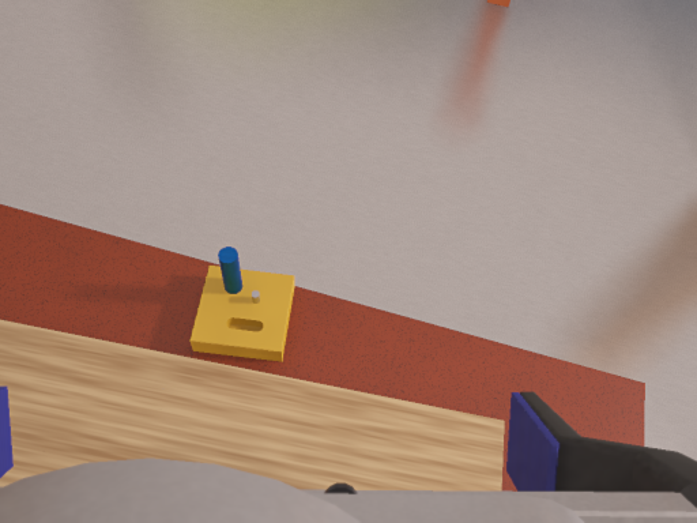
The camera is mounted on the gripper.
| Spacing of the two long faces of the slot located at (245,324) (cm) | 1 |
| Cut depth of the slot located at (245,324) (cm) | 1 |
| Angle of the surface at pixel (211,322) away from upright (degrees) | 90 |
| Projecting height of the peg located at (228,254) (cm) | 5 |
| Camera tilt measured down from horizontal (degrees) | 58 |
